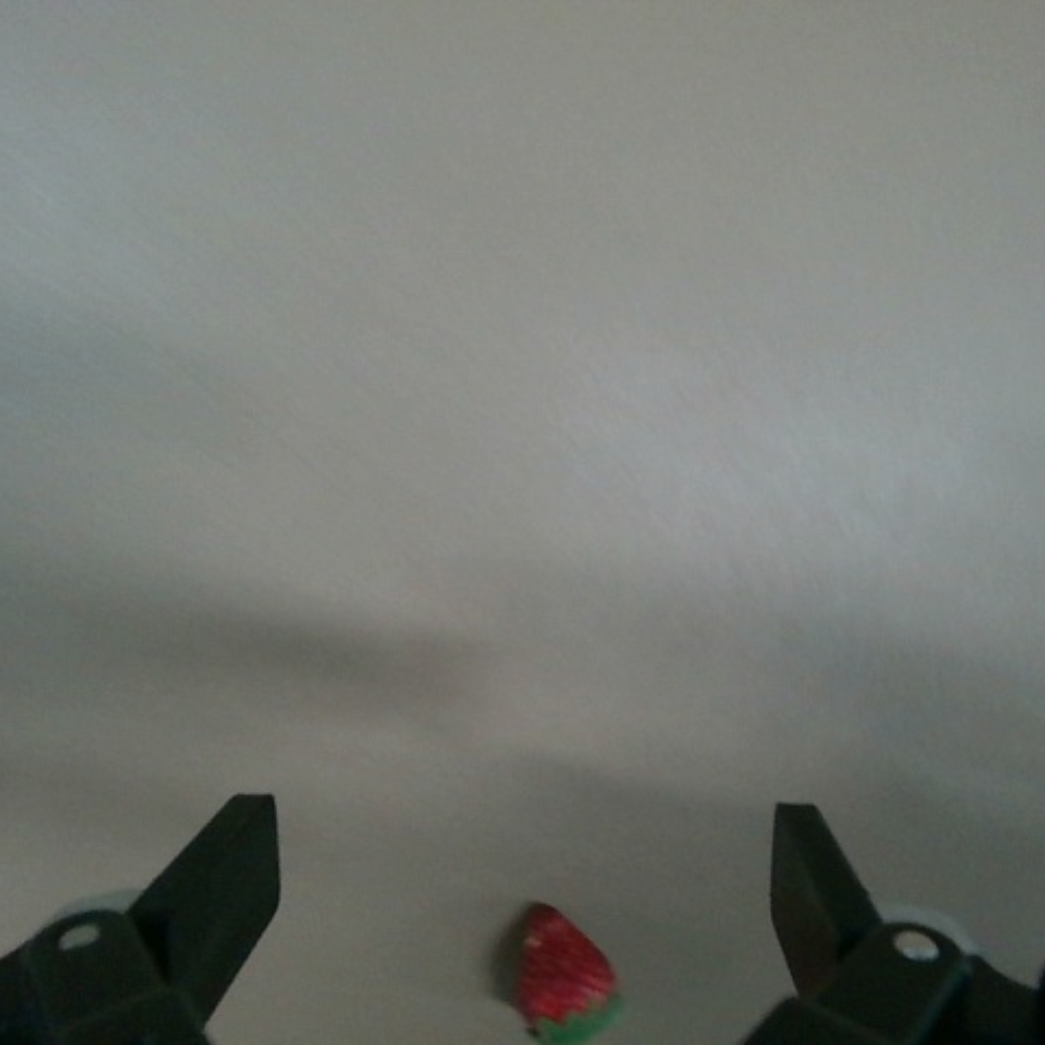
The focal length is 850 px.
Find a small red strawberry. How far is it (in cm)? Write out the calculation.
Location: (569, 1000)
Edges: (521, 974), (615, 974)
Size in pixels = 615 − 521 = 94 px
Physical size ≈ 2.7 cm
Depth = focal length × physical size ÷ size in pixels = 850 × 2.7 ÷ 94 = 24.4 cm
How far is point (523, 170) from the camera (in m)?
0.234
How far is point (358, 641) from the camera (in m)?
0.239
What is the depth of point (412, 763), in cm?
24.7
